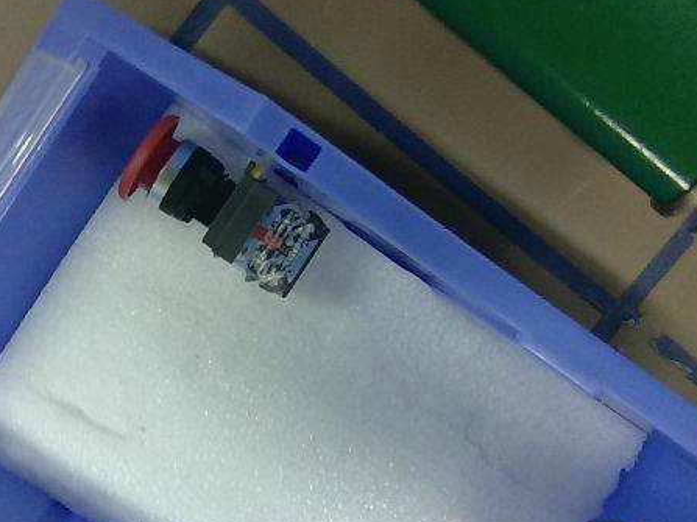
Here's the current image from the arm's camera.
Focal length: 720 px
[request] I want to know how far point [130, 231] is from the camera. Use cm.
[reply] It's about 30.4 centimeters away.
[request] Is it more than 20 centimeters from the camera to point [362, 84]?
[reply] yes
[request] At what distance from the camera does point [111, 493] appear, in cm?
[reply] About 30.7 centimeters from the camera.
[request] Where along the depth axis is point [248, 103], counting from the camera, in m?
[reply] Looks like 0.198 meters.
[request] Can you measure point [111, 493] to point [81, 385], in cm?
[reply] Looks like 4.9 centimeters.
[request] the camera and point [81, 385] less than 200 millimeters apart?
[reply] no
